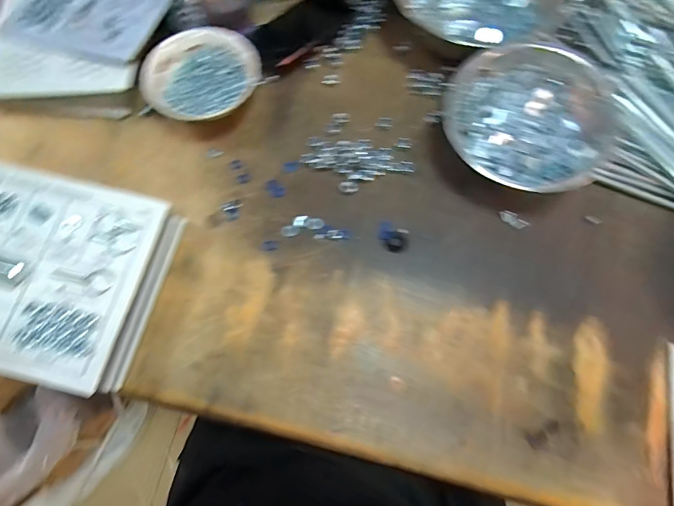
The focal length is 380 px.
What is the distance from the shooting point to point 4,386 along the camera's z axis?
0.867 metres

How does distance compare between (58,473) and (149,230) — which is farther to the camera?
(58,473)

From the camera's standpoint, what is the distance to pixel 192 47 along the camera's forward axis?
56.1 cm

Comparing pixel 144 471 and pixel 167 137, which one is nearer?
pixel 167 137

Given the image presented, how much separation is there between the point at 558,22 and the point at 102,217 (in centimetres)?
71.4

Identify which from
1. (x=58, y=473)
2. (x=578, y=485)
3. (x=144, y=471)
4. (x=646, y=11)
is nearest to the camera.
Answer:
(x=578, y=485)

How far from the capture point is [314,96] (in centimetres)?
57.4

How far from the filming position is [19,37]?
56.2cm

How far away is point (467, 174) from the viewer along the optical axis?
0.534m

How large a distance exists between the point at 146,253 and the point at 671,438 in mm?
646

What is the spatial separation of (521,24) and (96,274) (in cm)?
70.0

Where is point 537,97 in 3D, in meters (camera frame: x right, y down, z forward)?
(0.279, -0.216, 0.547)

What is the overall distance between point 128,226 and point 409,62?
18.46 inches

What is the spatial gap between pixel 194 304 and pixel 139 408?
0.718 meters

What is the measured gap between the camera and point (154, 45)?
1.783 ft

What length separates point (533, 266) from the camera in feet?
1.664

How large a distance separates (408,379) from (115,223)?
398 mm

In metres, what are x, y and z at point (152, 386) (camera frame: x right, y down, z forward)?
(-0.217, 0.158, 0.440)

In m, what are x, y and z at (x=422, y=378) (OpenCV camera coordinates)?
(0.102, 0.151, 0.453)

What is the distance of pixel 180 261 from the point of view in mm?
496

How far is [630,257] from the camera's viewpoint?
0.520 m

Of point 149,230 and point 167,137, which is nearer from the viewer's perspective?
point 149,230

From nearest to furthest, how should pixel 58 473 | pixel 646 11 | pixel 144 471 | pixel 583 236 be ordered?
1. pixel 583 236
2. pixel 646 11
3. pixel 58 473
4. pixel 144 471
